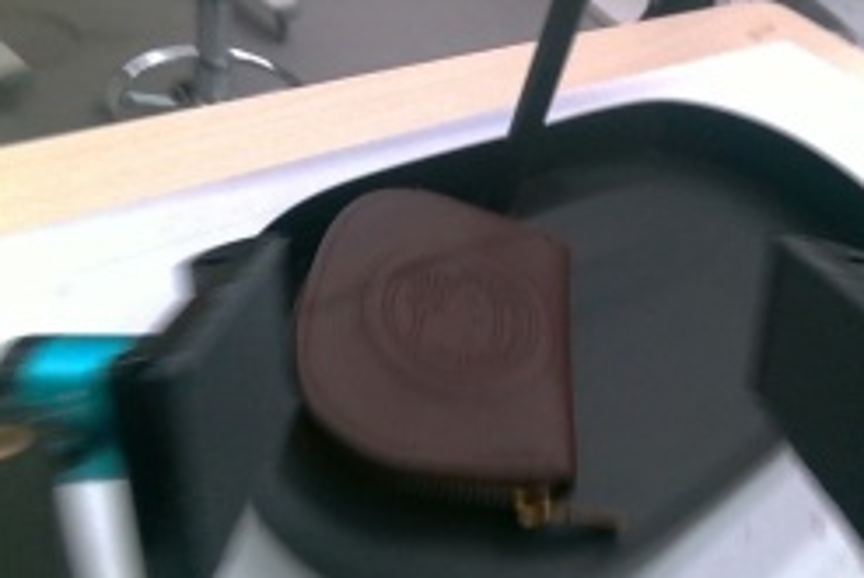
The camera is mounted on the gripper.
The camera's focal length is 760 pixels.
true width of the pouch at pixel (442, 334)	83 mm
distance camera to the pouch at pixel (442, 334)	225 mm
